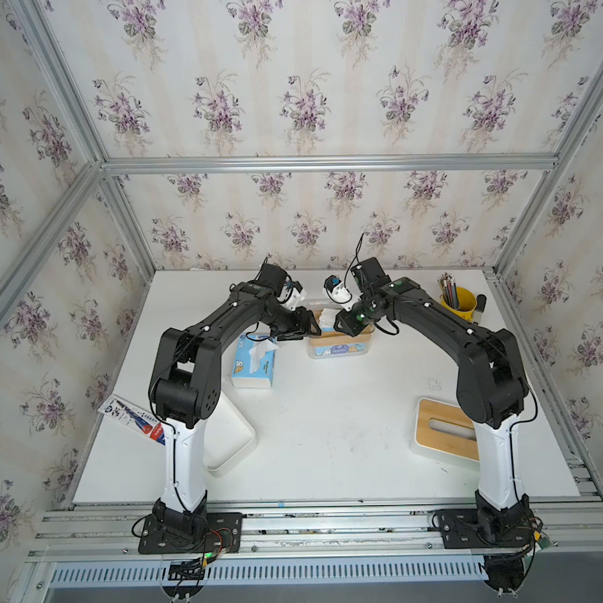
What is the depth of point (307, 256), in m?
1.24
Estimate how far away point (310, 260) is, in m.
1.25
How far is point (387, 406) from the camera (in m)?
0.93
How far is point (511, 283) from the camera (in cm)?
124.0
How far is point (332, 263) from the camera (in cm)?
125.3
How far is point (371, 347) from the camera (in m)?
1.04
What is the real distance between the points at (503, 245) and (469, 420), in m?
0.82
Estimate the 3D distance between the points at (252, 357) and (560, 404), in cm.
83.3
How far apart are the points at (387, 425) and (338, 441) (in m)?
0.13
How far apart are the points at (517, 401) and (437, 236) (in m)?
0.73
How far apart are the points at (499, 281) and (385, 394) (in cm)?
64.4
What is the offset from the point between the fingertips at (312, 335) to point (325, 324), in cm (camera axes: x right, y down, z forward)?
3.5, -2.5, 3.8
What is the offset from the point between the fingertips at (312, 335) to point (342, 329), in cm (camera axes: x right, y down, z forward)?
7.7, -1.7, -4.1
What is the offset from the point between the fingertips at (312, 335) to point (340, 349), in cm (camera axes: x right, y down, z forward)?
7.6, 4.1, 3.1
